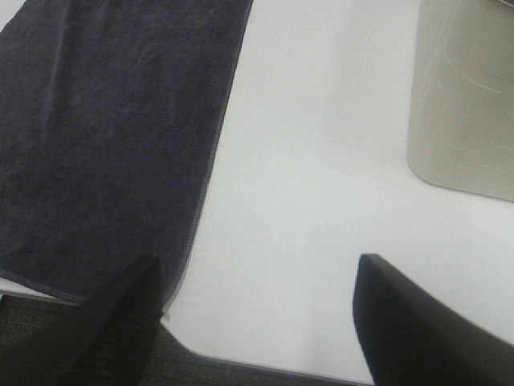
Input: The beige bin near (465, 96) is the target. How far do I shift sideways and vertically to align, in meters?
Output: right by 0.158 m and up by 0.022 m
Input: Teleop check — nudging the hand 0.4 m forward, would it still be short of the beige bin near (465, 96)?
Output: no
